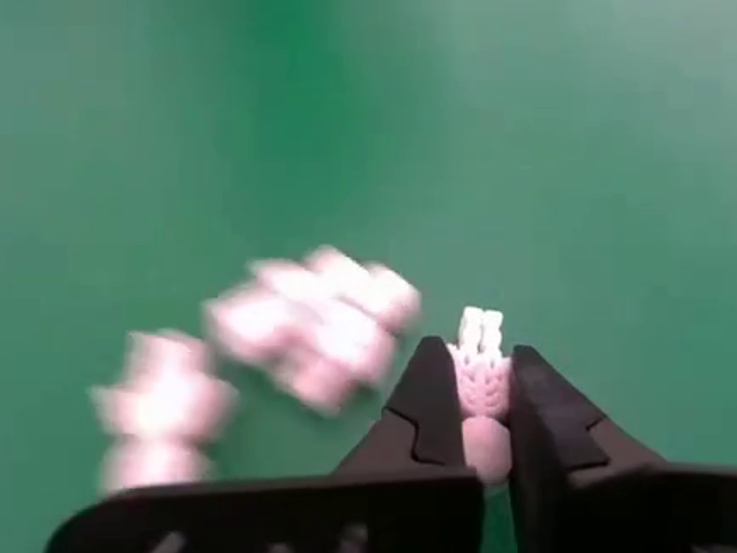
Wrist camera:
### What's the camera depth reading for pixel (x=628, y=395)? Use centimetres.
11.6 cm

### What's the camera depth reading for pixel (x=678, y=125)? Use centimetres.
17.0 cm

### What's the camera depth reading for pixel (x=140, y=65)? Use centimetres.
20.5 cm

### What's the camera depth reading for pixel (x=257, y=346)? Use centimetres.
12.2 cm

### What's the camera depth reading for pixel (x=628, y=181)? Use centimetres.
15.6 cm

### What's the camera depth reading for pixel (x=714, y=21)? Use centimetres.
20.6 cm

